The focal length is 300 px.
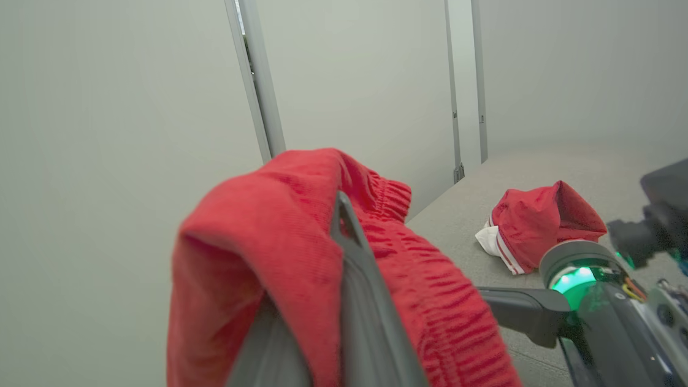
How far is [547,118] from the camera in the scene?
1.247m

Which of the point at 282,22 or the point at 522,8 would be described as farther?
the point at 522,8

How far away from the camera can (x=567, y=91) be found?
115.7cm

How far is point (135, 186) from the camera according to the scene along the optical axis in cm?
50.9

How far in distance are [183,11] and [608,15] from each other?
4.327 feet

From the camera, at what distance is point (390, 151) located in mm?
1107

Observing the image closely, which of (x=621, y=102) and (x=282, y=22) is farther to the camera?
(x=621, y=102)

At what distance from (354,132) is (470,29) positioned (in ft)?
2.697

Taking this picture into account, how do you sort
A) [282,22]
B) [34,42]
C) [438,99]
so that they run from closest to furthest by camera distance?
1. [34,42]
2. [282,22]
3. [438,99]

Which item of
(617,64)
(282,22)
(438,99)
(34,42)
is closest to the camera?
(34,42)

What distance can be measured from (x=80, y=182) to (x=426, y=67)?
4.018 feet

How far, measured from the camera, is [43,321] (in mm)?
429

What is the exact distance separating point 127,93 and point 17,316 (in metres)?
0.380

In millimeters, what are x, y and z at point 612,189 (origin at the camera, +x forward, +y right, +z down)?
(667, 599, -8)

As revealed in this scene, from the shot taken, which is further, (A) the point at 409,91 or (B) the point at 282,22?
(A) the point at 409,91

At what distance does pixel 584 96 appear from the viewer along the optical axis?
113.1cm

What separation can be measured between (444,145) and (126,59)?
1.298 m

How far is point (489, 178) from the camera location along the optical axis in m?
0.888

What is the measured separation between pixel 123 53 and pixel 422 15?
43.47 inches

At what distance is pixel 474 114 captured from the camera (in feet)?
4.768

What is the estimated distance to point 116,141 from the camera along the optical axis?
0.481 meters

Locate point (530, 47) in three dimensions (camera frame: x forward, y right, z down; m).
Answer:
(1.180, 0.750, -0.586)

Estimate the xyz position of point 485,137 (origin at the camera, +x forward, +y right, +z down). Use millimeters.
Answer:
(1458, 685, -272)
